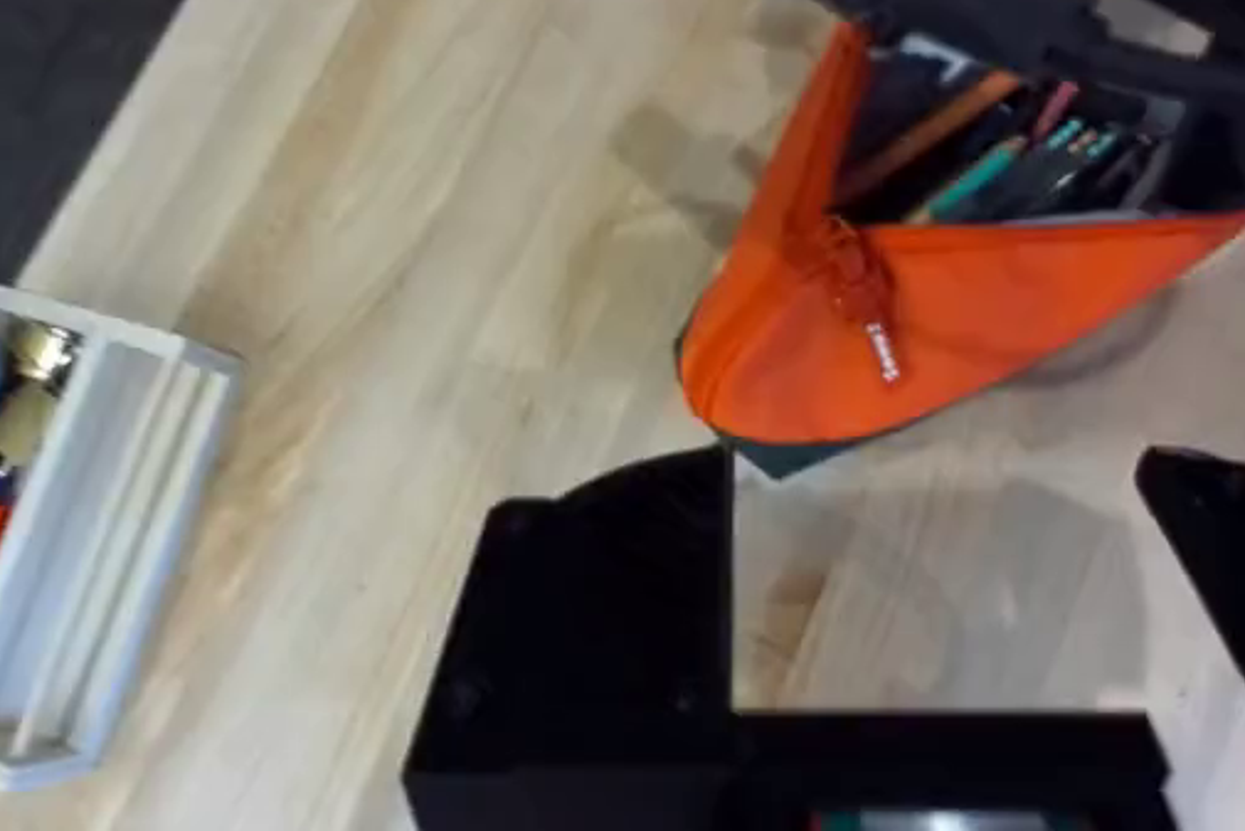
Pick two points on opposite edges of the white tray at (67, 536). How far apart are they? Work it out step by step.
Real span ≈ 18.7 cm
Opposite edges: (72, 775), (114, 318)
Span in the image = sqrt((114 - 72)^2 + (775 - 318)^2) = 459 px
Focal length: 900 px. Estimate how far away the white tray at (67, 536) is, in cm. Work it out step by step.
Depth = focal length * real span / span in the image = 900 * 18.7 / 459 = 36.7 cm
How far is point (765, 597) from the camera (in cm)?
36.4
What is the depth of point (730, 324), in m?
0.309
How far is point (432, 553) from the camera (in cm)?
38.2
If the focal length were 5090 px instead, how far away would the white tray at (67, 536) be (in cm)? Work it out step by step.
Depth = focal length * real span / span in the image = 5090 * 18.7 / 459 = 207.4 cm
